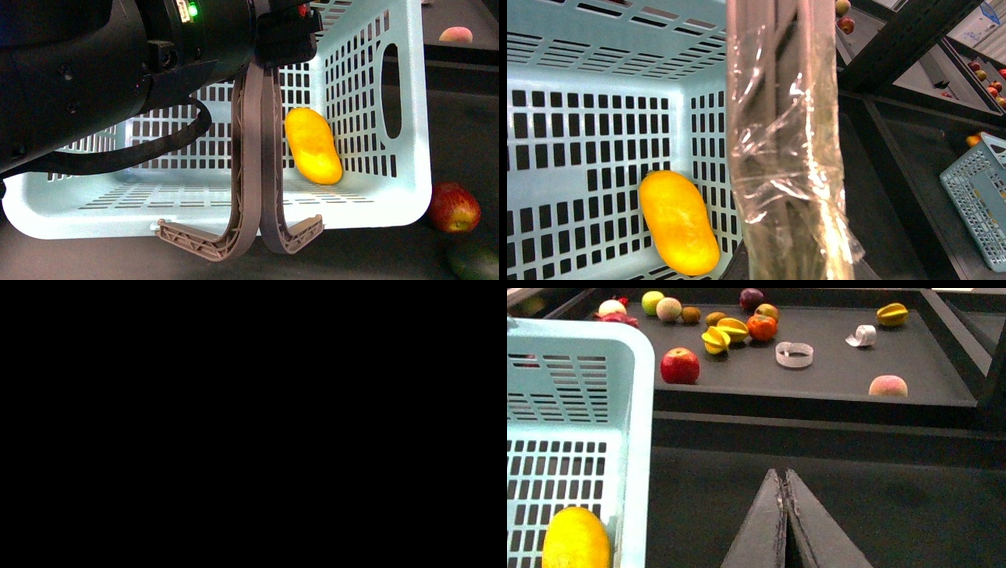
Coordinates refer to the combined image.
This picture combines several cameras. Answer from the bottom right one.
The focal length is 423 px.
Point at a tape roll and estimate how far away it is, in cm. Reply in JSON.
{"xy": [794, 353], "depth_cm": 112.4}
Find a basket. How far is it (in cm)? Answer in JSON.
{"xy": [525, 380], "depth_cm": 41.0}
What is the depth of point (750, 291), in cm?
139.4
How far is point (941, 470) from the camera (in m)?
0.740
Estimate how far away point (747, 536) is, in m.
0.074
